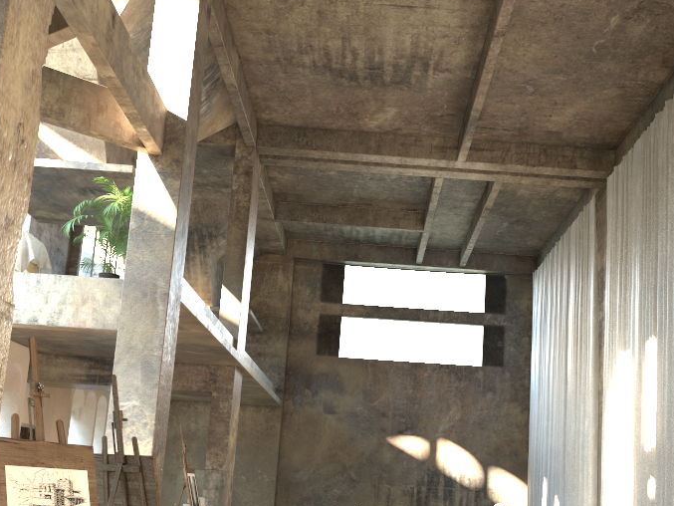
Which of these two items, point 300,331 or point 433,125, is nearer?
point 433,125

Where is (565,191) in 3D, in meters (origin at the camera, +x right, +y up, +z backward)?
(5.97, 1.60, -22.71)

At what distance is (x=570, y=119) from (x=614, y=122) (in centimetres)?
93

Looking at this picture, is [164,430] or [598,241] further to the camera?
[598,241]

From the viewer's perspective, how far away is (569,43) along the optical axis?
1563 centimetres

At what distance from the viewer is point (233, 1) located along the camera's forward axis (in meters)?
15.4

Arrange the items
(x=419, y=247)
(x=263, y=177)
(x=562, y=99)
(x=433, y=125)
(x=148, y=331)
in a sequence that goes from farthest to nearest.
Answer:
(x=419, y=247) → (x=263, y=177) → (x=433, y=125) → (x=562, y=99) → (x=148, y=331)

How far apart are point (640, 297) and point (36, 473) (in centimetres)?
1383

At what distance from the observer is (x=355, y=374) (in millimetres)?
28144

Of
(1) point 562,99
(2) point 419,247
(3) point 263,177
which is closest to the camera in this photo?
(1) point 562,99

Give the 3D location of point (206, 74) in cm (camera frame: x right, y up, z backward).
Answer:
(-248, 340, -1749)

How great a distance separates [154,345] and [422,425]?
57.1ft

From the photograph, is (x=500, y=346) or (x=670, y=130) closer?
(x=670, y=130)

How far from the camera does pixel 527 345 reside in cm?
2823

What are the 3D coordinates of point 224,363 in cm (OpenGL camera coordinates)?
(-235, -232, -1844)

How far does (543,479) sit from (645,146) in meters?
10.9

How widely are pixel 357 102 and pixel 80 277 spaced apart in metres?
8.33

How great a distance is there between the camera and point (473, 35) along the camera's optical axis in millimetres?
15696

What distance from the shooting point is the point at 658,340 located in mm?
15061

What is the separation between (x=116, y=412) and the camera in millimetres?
6510

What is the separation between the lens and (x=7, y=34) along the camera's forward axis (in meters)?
5.13

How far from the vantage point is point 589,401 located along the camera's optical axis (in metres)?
19.5

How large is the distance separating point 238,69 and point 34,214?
475 centimetres
